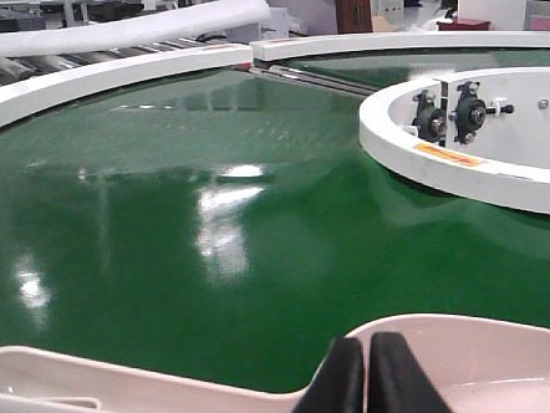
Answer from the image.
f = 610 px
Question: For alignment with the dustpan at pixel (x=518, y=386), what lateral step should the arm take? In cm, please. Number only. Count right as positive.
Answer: 9.2

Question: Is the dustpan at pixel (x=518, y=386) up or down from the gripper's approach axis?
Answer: down

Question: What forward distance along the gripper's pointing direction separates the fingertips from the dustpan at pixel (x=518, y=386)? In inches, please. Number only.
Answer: 7.7

